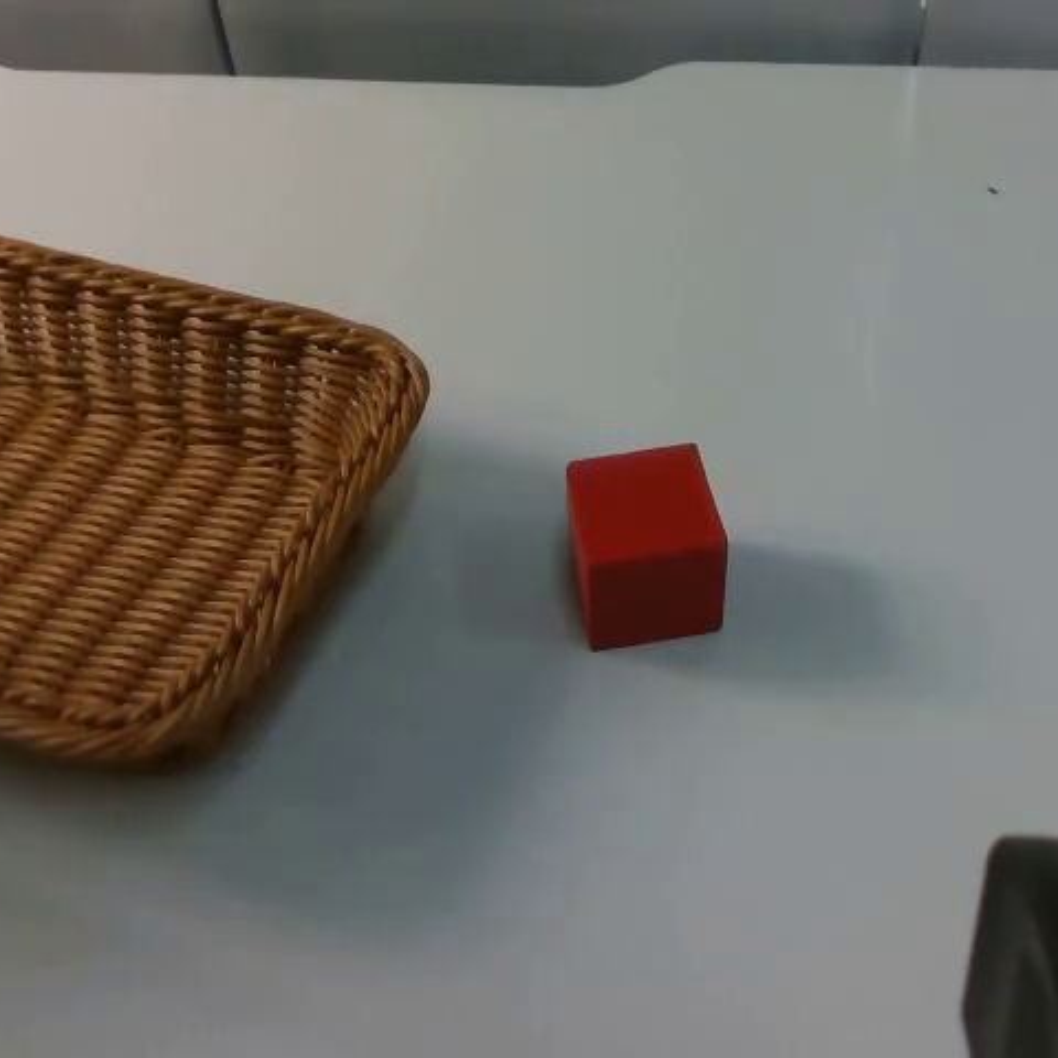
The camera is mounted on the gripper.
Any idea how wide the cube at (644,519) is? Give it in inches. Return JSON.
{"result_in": 2.0}
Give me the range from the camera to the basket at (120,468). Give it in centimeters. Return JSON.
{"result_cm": 54.6}
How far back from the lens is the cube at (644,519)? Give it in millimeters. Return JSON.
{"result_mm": 468}
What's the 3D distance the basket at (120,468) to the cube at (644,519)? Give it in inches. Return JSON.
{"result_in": 8.8}
